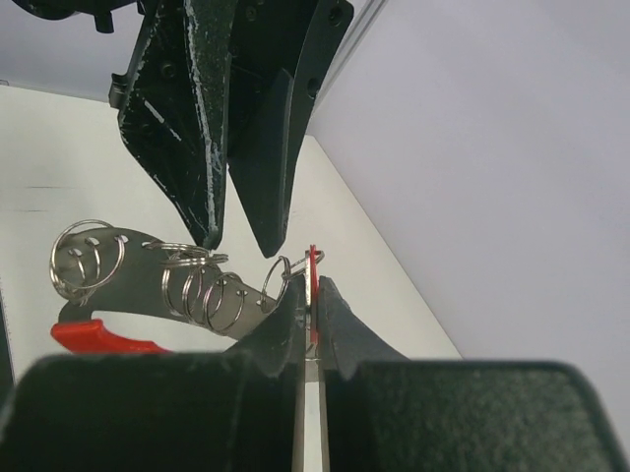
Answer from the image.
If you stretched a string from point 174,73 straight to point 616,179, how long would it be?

0.663m

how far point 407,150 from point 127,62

0.578m

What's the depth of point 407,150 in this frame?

0.831m

